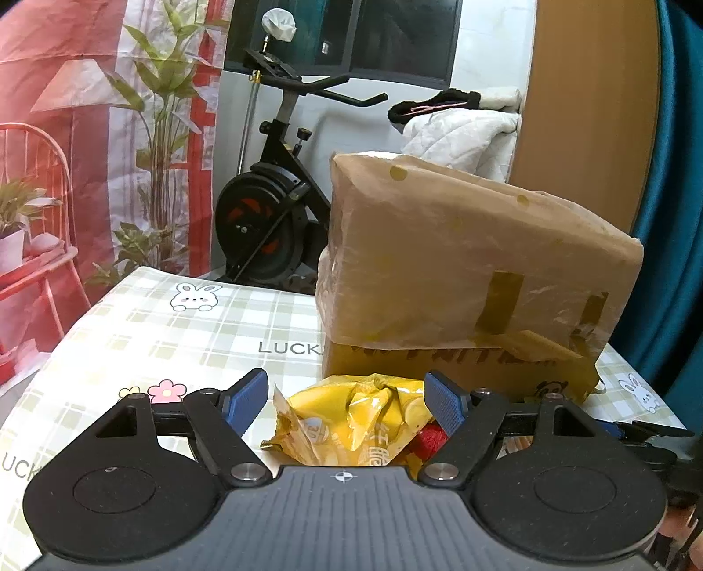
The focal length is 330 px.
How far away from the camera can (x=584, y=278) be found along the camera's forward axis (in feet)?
0.723

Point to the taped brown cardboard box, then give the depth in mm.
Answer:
(466, 281), 219 mm

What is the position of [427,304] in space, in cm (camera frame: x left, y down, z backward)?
(-5.8, 0.4, -22.8)

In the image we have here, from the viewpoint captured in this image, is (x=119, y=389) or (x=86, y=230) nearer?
(x=119, y=389)

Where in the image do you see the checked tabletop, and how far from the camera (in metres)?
(176,343), 0.348 metres

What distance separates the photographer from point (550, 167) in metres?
0.540

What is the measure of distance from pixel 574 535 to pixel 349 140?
4.703ft

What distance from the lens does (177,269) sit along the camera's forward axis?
971 millimetres

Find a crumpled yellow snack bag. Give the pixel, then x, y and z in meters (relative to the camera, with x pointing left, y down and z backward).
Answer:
(352, 426), at (-0.003, 0.075, -0.182)

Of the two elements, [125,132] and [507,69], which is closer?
[125,132]

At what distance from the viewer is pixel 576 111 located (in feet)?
1.517

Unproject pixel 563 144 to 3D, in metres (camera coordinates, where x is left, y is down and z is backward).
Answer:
(-0.445, -0.317, -0.508)

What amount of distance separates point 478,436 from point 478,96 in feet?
3.144

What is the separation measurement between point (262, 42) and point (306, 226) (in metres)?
1.054

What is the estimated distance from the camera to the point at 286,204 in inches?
45.06

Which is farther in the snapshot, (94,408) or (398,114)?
(398,114)

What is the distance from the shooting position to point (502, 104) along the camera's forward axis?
72.6 centimetres

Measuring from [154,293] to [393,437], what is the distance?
40.8cm

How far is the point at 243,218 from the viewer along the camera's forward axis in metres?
1.267

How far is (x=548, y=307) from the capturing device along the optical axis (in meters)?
0.233
